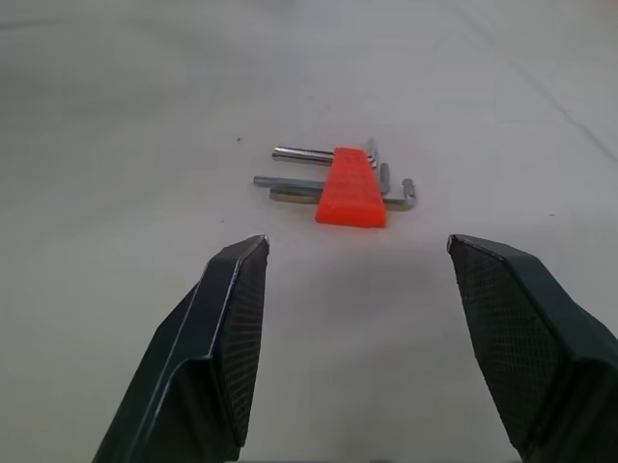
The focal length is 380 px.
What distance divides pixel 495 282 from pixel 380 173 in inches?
3.92

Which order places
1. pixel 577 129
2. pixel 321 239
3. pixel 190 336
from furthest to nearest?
pixel 577 129, pixel 321 239, pixel 190 336

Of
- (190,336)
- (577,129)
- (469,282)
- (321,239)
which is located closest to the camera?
(190,336)

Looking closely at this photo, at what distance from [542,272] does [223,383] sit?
0.06 m

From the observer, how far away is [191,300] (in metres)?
0.07

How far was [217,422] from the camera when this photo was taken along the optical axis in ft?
0.21

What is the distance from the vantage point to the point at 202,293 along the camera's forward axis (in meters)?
0.07

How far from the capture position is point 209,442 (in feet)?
0.20

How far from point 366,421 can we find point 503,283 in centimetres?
3.8

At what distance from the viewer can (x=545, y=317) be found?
0.201ft

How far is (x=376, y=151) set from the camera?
6.93 inches

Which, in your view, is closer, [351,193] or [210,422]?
[210,422]

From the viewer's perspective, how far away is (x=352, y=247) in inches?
5.58

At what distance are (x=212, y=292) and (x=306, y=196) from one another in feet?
0.31

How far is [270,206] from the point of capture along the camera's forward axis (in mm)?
152

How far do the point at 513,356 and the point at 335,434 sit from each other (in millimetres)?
36

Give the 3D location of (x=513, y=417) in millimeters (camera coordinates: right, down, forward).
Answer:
(38, 34, 68)

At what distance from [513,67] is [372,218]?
17.1 cm

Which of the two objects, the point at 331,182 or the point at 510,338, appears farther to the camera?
the point at 331,182

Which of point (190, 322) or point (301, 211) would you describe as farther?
point (301, 211)

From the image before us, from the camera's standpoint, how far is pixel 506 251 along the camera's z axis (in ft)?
0.26

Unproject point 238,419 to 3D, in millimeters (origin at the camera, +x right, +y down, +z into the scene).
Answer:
(-12, 34, 68)

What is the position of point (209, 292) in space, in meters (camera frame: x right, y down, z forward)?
(-0.017, 0.011, 0.068)
